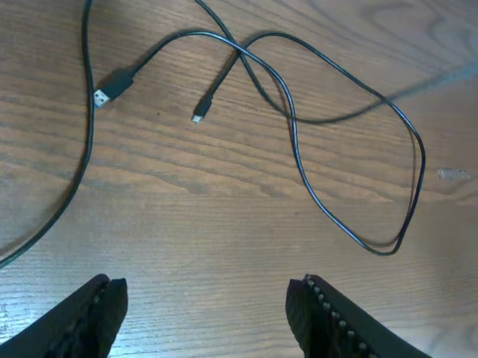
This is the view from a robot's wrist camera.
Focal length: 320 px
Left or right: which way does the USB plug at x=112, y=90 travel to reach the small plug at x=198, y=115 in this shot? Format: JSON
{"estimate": "right"}
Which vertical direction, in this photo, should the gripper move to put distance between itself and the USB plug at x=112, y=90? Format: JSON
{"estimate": "down"}
